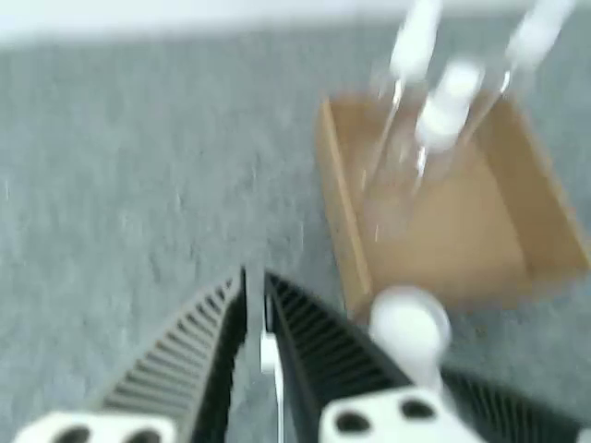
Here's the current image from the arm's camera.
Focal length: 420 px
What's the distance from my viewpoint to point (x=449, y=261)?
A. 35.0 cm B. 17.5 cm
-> A
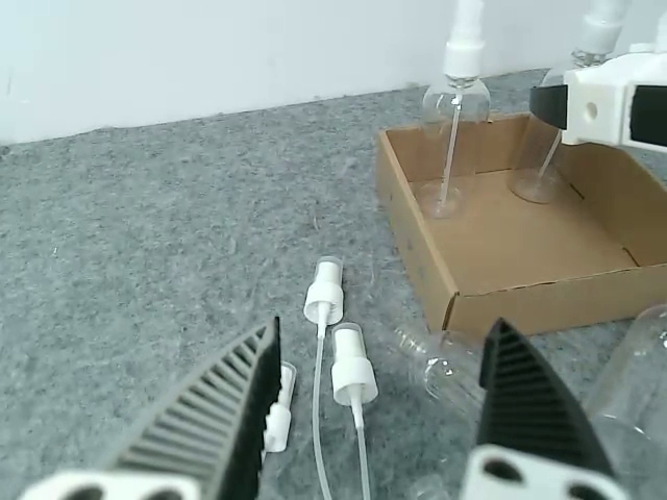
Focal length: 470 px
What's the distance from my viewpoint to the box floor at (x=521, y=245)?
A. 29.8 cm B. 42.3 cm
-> A
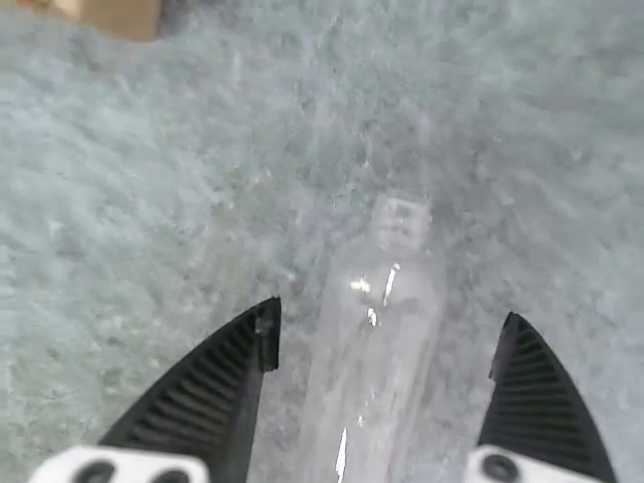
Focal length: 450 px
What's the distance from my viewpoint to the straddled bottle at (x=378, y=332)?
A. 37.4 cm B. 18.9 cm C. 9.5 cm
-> B
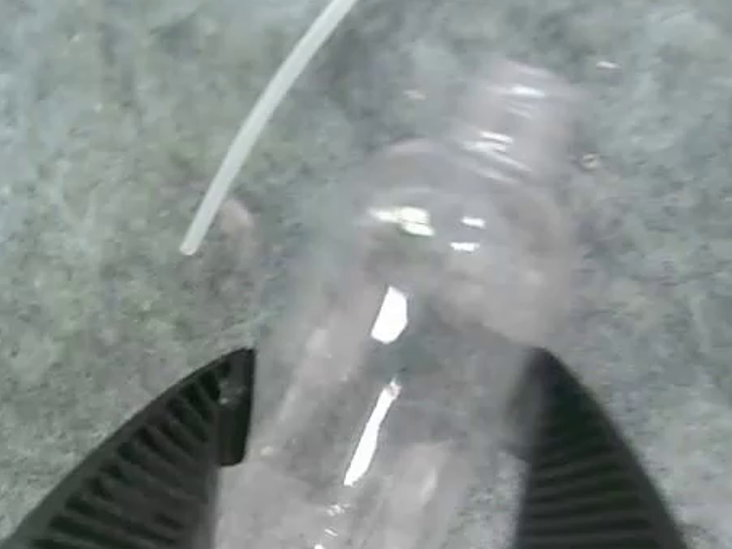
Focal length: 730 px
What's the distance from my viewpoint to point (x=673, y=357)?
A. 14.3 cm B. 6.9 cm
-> A
